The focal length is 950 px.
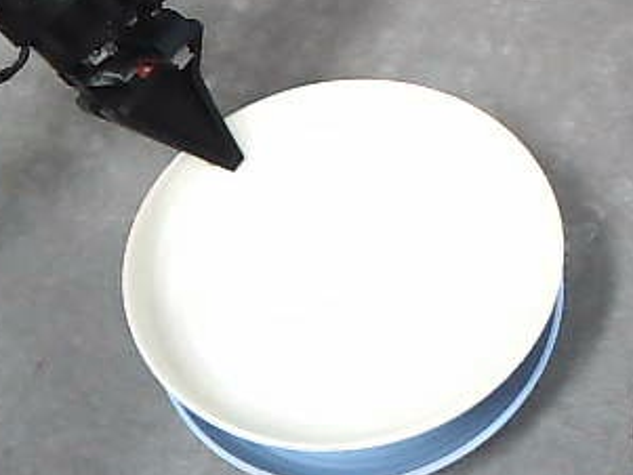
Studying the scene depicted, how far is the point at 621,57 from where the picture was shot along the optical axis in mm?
529

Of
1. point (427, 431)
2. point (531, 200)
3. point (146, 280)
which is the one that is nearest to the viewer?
point (427, 431)

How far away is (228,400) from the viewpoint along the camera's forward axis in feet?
1.40

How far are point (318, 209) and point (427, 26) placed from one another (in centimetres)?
17.1

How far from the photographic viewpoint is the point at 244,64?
59.3 centimetres

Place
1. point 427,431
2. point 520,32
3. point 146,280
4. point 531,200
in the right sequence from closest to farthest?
point 427,431, point 531,200, point 146,280, point 520,32

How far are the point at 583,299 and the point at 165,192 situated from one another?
0.21 m

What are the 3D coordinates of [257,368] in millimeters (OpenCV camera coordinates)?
(-27, 60, 436)

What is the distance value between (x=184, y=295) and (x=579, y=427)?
0.19 m

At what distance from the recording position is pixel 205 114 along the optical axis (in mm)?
457

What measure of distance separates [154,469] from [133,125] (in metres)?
0.17

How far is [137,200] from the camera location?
1.798 ft

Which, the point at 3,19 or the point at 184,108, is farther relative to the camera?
the point at 184,108

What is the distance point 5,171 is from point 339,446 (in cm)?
30.6

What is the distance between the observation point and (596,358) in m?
0.44

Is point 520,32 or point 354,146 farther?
point 520,32

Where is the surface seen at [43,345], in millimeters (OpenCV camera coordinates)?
(-146, 58, 507)

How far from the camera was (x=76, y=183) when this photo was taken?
567mm

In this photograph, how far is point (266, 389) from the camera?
428 mm

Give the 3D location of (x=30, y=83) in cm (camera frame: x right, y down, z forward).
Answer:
(-19.2, -10.4, 62.7)

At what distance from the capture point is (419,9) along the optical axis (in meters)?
0.58

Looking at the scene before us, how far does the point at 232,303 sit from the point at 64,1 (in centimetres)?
16.0
